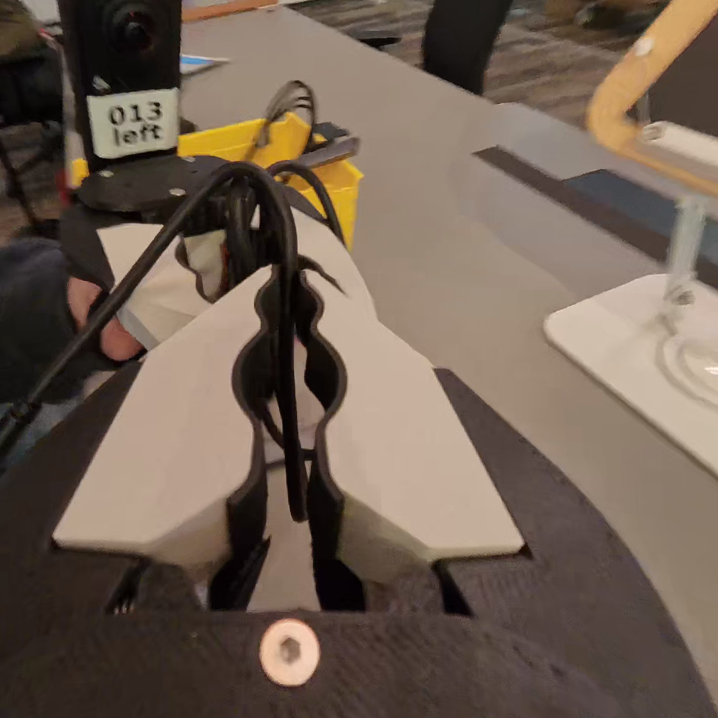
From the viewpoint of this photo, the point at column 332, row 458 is 0.077 m away.
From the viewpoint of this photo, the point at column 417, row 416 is 0.087 m away.
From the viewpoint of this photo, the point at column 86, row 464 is 0.070 m away.
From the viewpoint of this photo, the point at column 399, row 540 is 0.069 m away.
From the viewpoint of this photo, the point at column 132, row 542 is 0.062 m away.
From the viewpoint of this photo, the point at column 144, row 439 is 0.075 m away.
